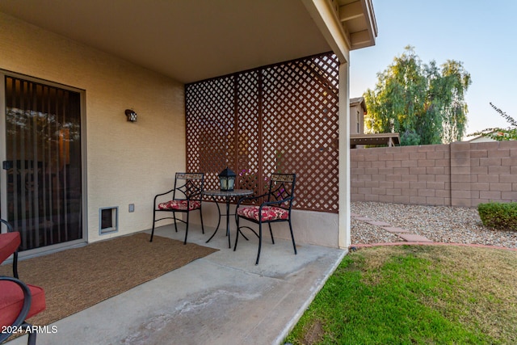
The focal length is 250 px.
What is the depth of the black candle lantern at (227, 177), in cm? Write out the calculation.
Edge pixels: (227, 166), (227, 191)
True size ~ 33.3 cm
Apparent size = 191 - 166 = 25 px
Distance from the camera = focal length * true size / apparent size = 250 * 33.3 / 25 = 333.0 cm
